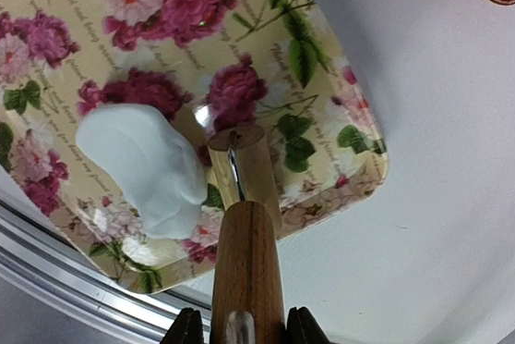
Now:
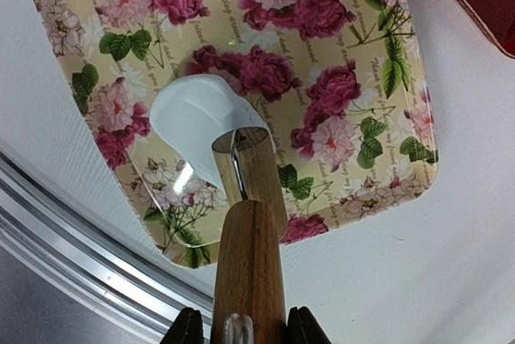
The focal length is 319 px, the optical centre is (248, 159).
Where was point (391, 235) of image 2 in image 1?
[393, 224]
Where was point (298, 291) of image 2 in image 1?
[296, 291]
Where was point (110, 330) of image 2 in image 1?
[110, 342]
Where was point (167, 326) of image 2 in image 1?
[163, 333]
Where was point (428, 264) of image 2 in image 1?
[439, 249]
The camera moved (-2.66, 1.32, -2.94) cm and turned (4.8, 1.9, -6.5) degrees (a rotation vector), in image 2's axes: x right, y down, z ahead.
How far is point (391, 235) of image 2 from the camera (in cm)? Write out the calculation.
Match in image 1: (393, 224)
Lens distortion: too large to triangulate
Depth ≈ 23.9 cm
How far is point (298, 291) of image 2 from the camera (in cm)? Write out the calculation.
Match in image 1: (296, 291)
Lens distortion: too large to triangulate
Depth ≈ 26.3 cm
